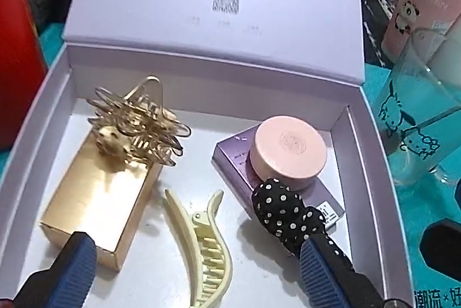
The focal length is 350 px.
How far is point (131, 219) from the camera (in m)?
0.183
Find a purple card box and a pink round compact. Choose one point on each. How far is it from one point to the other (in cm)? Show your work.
Purple card box: at (230, 156), depth ≈ 23.6 cm
Pink round compact: at (287, 151), depth ≈ 21.7 cm
Offset across the image ≈ 3.5 cm
Depth offset = 23.6 - 21.7 = 1.9 cm
Total distance = sqrt(offset across the image^2 + depth offset^2) = sqrt(3.5^2 + 1.9^2) = 4.0 cm
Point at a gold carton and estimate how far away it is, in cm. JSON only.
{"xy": [102, 195], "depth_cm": 18.3}
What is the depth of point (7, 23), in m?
0.184
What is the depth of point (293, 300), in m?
0.197
